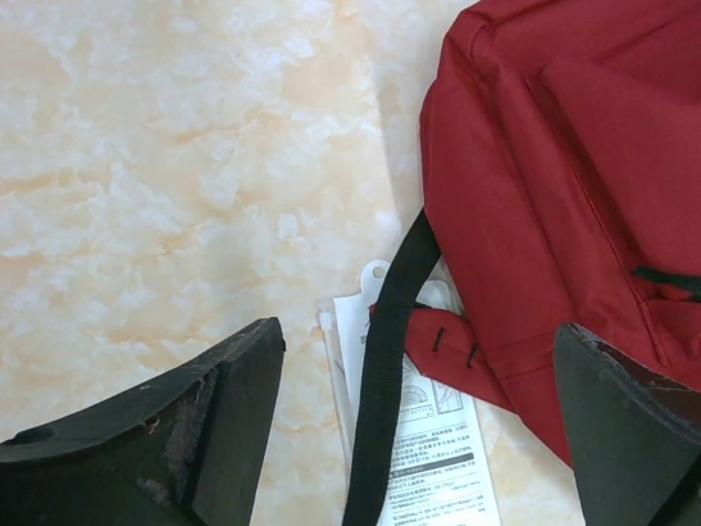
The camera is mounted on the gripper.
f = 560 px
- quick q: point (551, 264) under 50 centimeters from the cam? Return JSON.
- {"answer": true}
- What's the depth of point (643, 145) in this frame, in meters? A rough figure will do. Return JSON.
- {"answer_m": 0.26}
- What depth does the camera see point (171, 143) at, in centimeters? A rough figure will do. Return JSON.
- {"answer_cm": 38}
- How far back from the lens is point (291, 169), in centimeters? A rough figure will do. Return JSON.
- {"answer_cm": 38}
